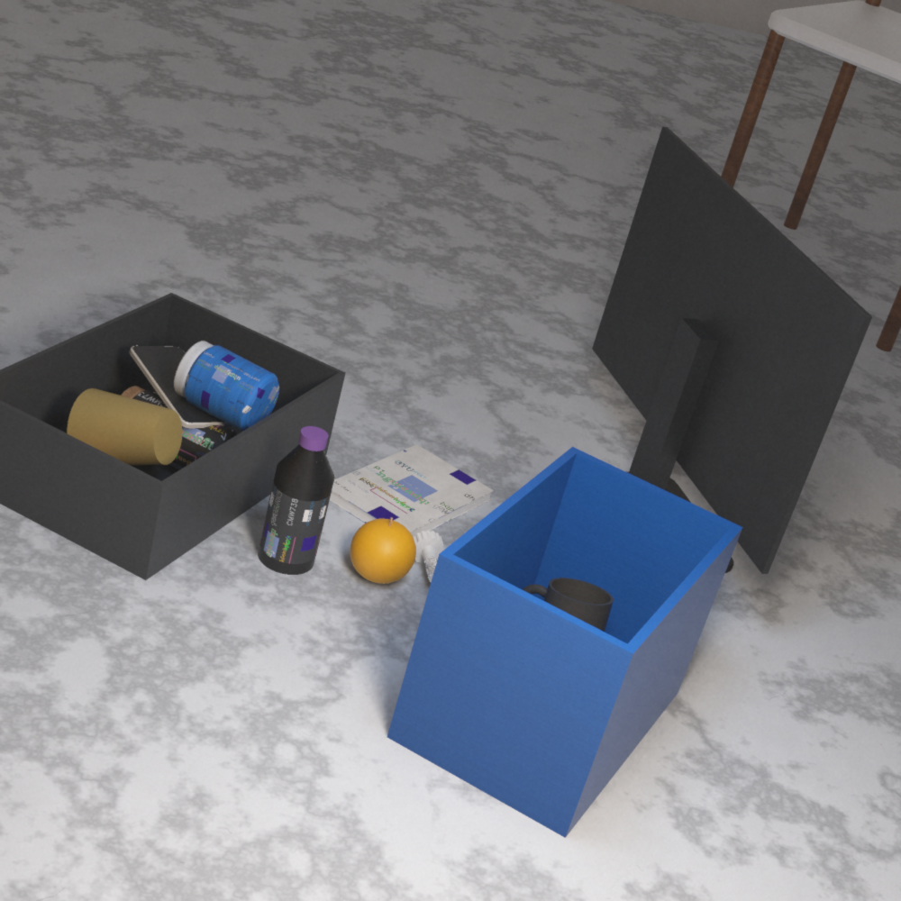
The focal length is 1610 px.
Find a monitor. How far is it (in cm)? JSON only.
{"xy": [725, 347], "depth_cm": 189.5}
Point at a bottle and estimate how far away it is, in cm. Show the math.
Pixel: (297, 505)
Edge pixels: (282, 573), (315, 427)
Size in the image = √((315 − 282)² + (573 − 427)²) = 150 px
True size ≈ 17.1 cm
Depth = focal length × true size / size in the image = 1610 × 17.1 / 150 = 183.5 cm
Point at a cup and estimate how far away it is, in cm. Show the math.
Pixel: (126, 428)
Edge pixels: (69, 415), (181, 445)
Size in the image = √((181 − 69)² + (445 − 415)²) = 116 px
True size ≈ 12.8 cm
Depth = focal length × true size / size in the image = 1610 × 12.8 / 116 = 177.7 cm
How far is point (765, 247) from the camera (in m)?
1.83
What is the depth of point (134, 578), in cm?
169.9
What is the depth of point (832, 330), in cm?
169.8
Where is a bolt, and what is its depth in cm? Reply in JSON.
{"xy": [428, 550], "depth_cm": 183.6}
